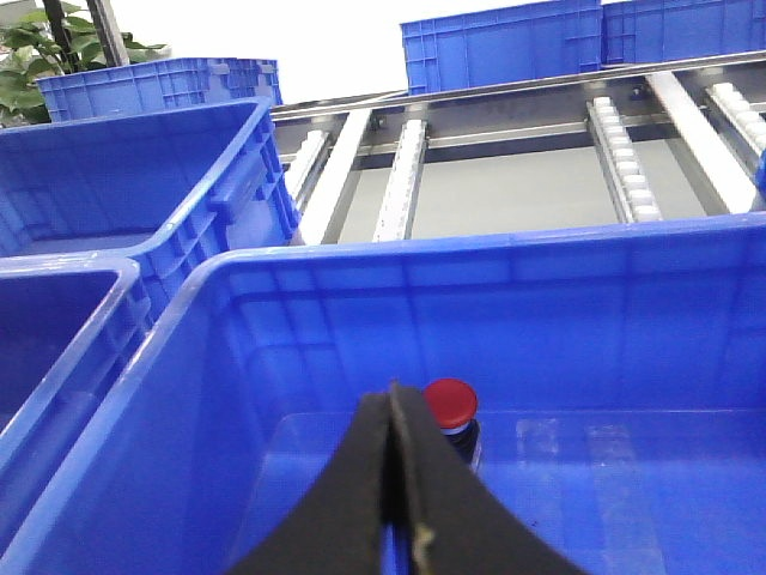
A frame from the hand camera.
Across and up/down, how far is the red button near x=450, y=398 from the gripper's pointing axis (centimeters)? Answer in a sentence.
The alignment correction needed for the red button near x=450, y=398 in the gripper frame is 4 centimetres right and 14 centimetres down.
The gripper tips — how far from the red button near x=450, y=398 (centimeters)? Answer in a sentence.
Distance from the claw tips to the red button near x=450, y=398 is estimated at 28 centimetres.
